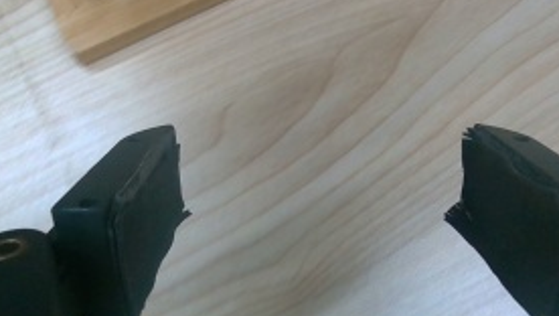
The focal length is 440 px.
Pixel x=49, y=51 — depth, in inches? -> 7.7 inches
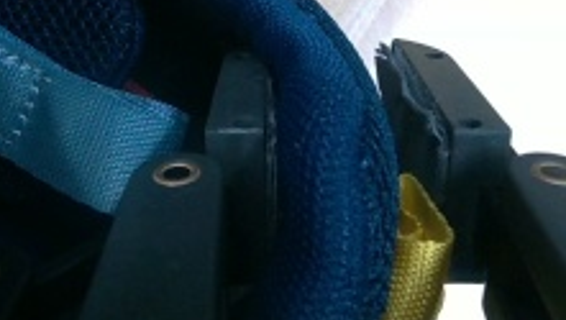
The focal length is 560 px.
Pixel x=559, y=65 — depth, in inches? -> 7.4 inches
